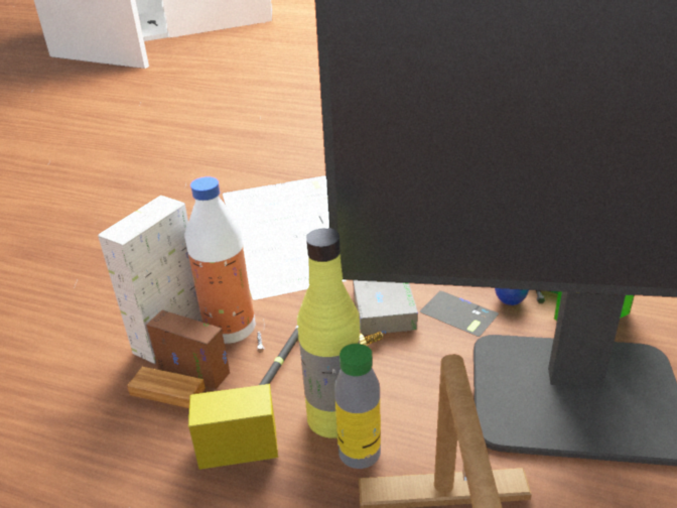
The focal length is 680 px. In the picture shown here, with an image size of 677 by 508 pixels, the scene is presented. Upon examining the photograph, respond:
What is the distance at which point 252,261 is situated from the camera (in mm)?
976

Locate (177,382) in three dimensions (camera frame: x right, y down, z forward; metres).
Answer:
(-0.179, 0.143, 0.762)

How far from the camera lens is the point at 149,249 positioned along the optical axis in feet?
2.46

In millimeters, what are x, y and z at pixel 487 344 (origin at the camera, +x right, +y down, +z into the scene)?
(175, 106, 799)

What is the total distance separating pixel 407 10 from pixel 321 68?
84 mm

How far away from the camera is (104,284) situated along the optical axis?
947 millimetres

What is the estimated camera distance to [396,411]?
2.407ft

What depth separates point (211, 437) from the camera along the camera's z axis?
660 mm

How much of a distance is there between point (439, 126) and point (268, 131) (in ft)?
2.63

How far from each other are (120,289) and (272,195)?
16.27 inches

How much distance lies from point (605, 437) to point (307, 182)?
0.65 metres

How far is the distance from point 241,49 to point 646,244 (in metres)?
1.36

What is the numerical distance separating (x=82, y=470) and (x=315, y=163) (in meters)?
0.68

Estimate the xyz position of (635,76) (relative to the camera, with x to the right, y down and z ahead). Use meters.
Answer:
(0.233, -0.140, 0.529)

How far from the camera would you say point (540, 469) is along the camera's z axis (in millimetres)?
664

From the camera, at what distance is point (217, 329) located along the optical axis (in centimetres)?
75.2

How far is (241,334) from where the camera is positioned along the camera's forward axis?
0.84 meters

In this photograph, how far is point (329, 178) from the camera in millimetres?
623
